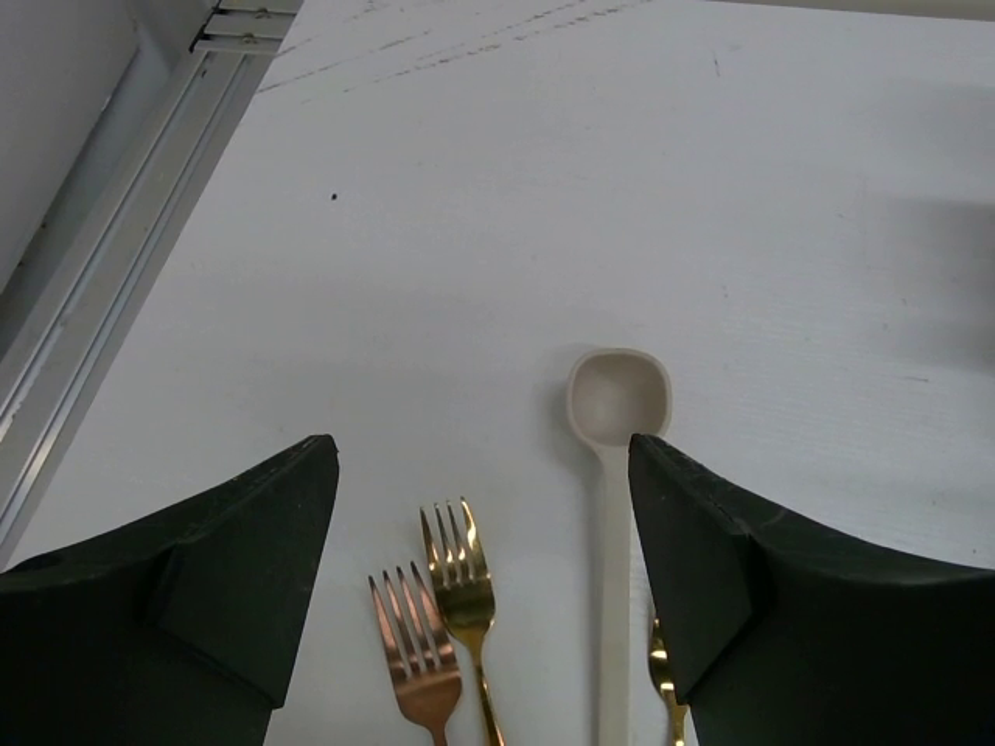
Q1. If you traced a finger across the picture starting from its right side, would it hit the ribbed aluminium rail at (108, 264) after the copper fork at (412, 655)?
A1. Yes.

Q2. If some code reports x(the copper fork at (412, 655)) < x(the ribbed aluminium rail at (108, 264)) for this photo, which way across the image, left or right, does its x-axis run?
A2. Left.

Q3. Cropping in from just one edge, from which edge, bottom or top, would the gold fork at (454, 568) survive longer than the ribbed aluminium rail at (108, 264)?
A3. Top.

